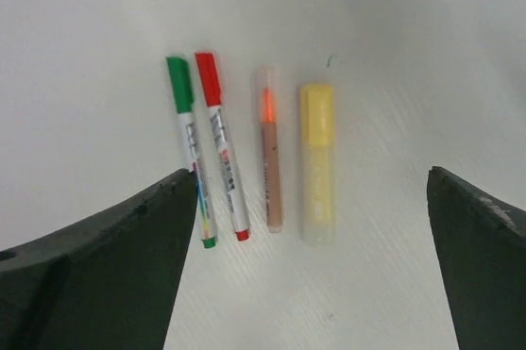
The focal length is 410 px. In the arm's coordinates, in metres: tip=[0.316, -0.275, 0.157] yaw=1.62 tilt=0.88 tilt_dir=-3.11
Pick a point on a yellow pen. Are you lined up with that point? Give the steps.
Yellow pen: at (316, 186)
Spot straight below the gripper: (309, 148)
Offset right in the image ~ 0.006 m
Offset up in the image ~ -0.027 m
Image right, in the arm's axes = (cos(yaw), sin(yaw)) = (cos(1.62), sin(1.62)) = (-0.049, 0.999)
Image up, in the arm's axes = (-sin(yaw), cos(yaw)) = (-0.999, -0.049)
Move = offset right * image right + offset up * image up = 0.006 * (-0.049, 0.999) + (-0.027) * (-0.999, -0.049) = (0.027, 0.007) m
Goal = tip + move = (0.316, -0.275) + (0.027, 0.007) = (0.343, -0.268) m
Length of the move = sqrt(0.027**2 + 0.007**2) = 0.028 m
Lined up (within 0.02 m)? 0.028 >= 0.02, so no
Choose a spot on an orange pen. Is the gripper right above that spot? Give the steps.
Orange pen: at (270, 165)
Spot straight below the gripper: (309, 148)
Offset right in the image ~ -0.029 m
Offset up in the image ~ -0.011 m
Image right, in the arm's axes = (cos(yaw), sin(yaw)) = (cos(1.62), sin(1.62)) = (-0.049, 0.999)
Image up, in the arm's axes = (-sin(yaw), cos(yaw)) = (-0.999, -0.049)
Move = offset right * image right + offset up * image up = -0.029 * (-0.049, 0.999) + (-0.011) * (-0.999, -0.049) = (0.012, -0.028) m
Goal = tip + move = (0.316, -0.275) + (0.012, -0.028) = (0.328, -0.303) m
Length of the move = sqrt(0.012**2 + (-0.028)**2) = 0.030 m
Lined up (within 0.02 m)? 0.030 >= 0.02, so no
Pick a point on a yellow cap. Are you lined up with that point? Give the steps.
Yellow cap: at (316, 112)
Spot straight below the gripper: (309, 148)
Offset right in the image ~ 0.005 m
Offset up in the image ~ 0.027 m
Image right, in the arm's axes = (cos(yaw), sin(yaw)) = (cos(1.62), sin(1.62)) = (-0.049, 0.999)
Image up, in the arm's axes = (-sin(yaw), cos(yaw)) = (-0.999, -0.049)
Move = offset right * image right + offset up * image up = 0.005 * (-0.049, 0.999) + 0.027 * (-0.999, -0.049) = (-0.027, 0.004) m
Goal = tip + move = (0.316, -0.275) + (-0.027, 0.004) = (0.289, -0.271) m
Length of the move = sqrt((-0.027)**2 + 0.004**2) = 0.027 m
Lined up (within 0.02 m)? 0.027 >= 0.02, so no
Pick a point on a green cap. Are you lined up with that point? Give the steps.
Green cap: at (179, 83)
Spot straight below the gripper: (309, 148)
Offset right in the image ~ -0.093 m
Offset up in the image ~ 0.049 m
Image right, in the arm's axes = (cos(yaw), sin(yaw)) = (cos(1.62), sin(1.62)) = (-0.049, 0.999)
Image up, in the arm's axes = (-sin(yaw), cos(yaw)) = (-0.999, -0.049)
Move = offset right * image right + offset up * image up = -0.093 * (-0.049, 0.999) + 0.049 * (-0.999, -0.049) = (-0.044, -0.095) m
Goal = tip + move = (0.316, -0.275) + (-0.044, -0.095) = (0.272, -0.370) m
Length of the move = sqrt((-0.044)**2 + (-0.095)**2) = 0.105 m
Lined up (within 0.02 m)? 0.105 >= 0.02, so no
